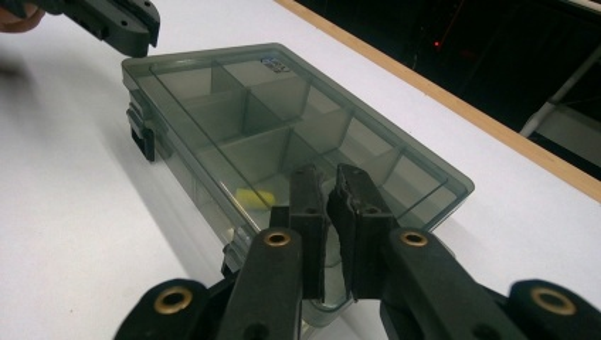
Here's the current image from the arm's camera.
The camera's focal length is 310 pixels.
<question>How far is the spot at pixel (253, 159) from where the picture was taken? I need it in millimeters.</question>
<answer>That's 189 millimeters.</answer>
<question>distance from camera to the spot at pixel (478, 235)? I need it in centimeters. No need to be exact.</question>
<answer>Approximately 22 centimeters.</answer>
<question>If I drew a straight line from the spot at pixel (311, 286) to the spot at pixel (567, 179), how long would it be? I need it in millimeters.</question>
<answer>400 millimeters</answer>
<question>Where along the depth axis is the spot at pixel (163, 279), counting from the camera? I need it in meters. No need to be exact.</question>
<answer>I'd estimate 0.15 meters.</answer>
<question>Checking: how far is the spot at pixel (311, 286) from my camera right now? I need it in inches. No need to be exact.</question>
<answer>About 3 inches from the camera.</answer>
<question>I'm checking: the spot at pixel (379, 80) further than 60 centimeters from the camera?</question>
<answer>no</answer>
